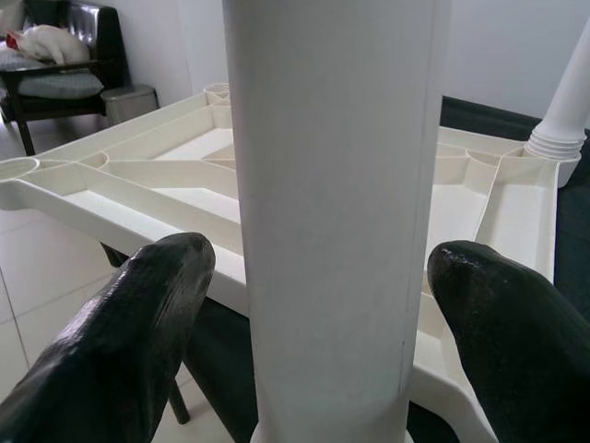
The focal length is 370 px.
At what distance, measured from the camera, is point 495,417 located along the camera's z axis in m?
0.073

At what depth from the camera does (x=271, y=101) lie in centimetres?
6.4

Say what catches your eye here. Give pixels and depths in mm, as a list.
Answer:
- leg (331,211): 69 mm

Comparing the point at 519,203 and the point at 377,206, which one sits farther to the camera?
the point at 519,203

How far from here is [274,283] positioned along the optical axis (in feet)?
0.256

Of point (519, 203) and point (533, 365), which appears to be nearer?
point (533, 365)

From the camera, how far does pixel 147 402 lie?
2.44 inches

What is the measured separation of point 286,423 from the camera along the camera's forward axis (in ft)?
0.296

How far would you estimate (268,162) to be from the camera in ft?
0.225

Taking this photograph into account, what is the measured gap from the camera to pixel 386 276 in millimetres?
74

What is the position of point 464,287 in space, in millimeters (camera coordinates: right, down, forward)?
(38, 16, 83)

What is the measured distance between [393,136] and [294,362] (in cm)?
5.3

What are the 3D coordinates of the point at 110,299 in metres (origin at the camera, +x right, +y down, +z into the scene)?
(-0.032, 0.014, 0.063)

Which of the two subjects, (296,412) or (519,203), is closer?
(296,412)

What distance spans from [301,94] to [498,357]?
62 mm

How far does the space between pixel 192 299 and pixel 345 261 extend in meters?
0.037

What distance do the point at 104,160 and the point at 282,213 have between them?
16.67 inches

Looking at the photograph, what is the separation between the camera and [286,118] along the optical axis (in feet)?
0.208
